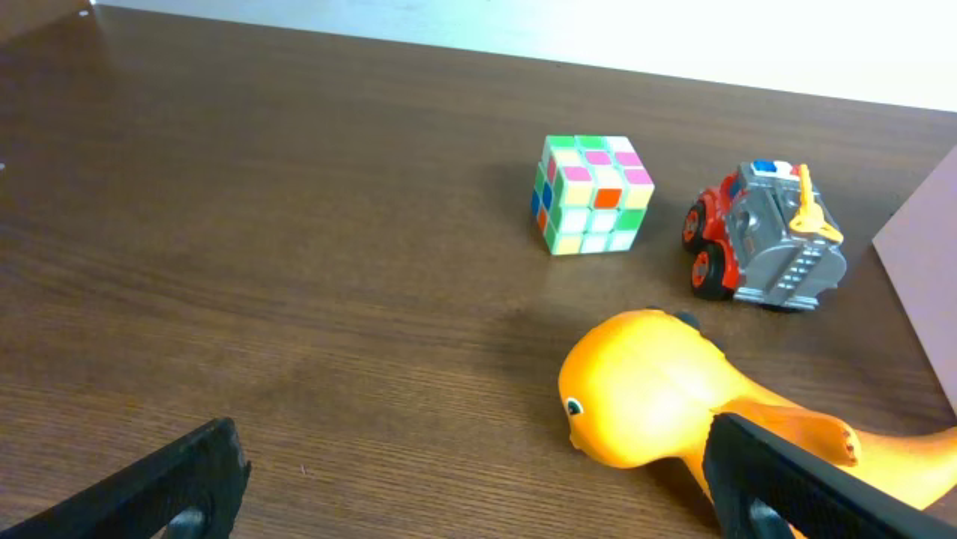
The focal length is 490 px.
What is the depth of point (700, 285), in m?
0.299
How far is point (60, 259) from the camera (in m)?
0.290
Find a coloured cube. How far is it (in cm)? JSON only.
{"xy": [592, 178], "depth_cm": 28.9}
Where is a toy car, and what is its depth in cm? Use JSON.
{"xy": [763, 237], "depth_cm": 26.3}
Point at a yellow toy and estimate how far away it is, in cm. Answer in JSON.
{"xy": [649, 381], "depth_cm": 19.2}
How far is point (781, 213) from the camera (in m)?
0.264
